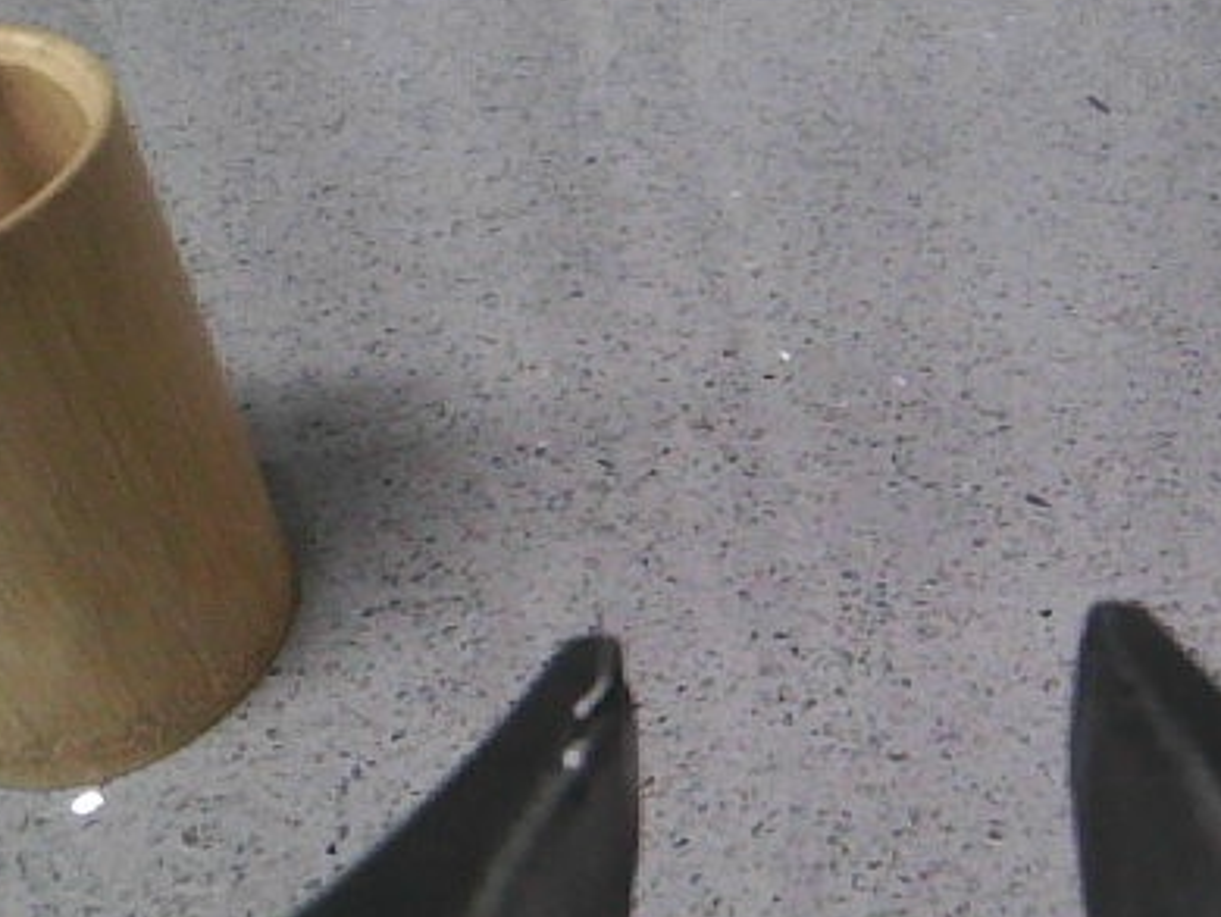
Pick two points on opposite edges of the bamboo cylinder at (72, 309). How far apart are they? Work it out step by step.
Physical size ≈ 14.4 cm
Edges: (72, 42), (72, 783)
Size in pixels = 783 - 42 = 741 px
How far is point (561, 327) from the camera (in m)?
0.41
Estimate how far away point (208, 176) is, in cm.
46.7
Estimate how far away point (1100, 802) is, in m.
0.10
